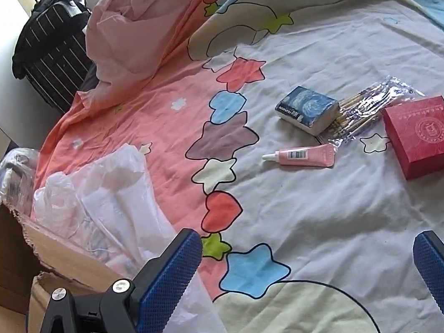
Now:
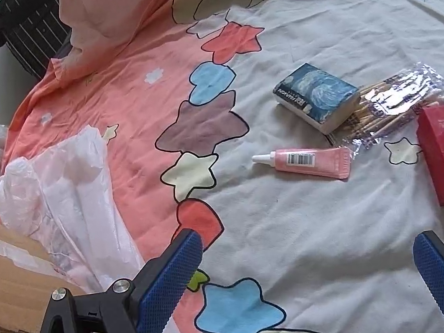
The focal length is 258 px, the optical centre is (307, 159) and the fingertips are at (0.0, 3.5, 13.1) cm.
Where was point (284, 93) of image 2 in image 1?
[283, 109]
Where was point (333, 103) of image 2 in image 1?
[318, 112]
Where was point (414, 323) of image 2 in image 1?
[393, 270]
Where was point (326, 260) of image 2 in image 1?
[318, 223]
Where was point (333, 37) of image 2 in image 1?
[321, 63]
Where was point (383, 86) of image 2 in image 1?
[358, 97]
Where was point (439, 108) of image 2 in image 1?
[397, 107]
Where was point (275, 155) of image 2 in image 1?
[278, 153]
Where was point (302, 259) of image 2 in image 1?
[300, 223]
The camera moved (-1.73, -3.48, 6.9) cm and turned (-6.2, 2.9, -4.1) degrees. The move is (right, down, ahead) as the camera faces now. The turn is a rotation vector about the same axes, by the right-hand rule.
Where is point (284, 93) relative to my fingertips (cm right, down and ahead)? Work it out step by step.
In image 1: (283, 109)
Lens distortion: small
With the camera's turn undone = (283, 109) rotated by (6.2, -2.9, 4.1) degrees = (274, 77)
Shift in y = 77 - 93 = -16 px
Pixels from centre = 77 - 159 = -82 px
Depth = (focal length · move down - pixels from centre · move ahead) / shift = (258 · (-3.48) - (-82) · 6.9) / (-16) = (-897.84 - (-565.8)) / (-16) = -332.04 / (-16) = 20.8 cm
Right of the camera ≈ -1.9 cm
Down from the camera ≈ -5.5 cm
From the fingertips = (right, down, depth) - fingertips = (-1.9, -5.5, 20.8) - (0.0, 3.5, 13.1) = (-1.9, -9.0, 7.7) cm
Between the fingers? no
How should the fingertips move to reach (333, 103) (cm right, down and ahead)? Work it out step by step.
In image 1: (318, 112)
Lens distortion: small
With the camera's turn undone = (318, 112) rotated by (6.2, -2.9, 4.1) degrees = (309, 83)
Shift in x = 309 - 333 = -24 px
Pixels from centre = 309 - 307 = 2 px
Depth = (focal length · move right - pixels from centre · move ahead) / shift = (258 · (-1.73) - 2 · 6.9) / (-24) = (-446.34 - 13.8) / (-24) = -460.14 / (-24) = 19.2 cm
Right of the camera = (x - centre x) · depth / focal length = (333 - 307) · 19.2 / 258 = 1.9 cm
Down from the camera = (y - centre y) · depth / focal length = (103 - 159) · 19.2 / 258 = -4.2 cm
From the fingertips = (right, down, depth) - fingertips = (1.9, -4.2, 19.2) - (0.0, 3.5, 13.1) = (1.9, -7.7, 6.1) cm
Between the fingers? no
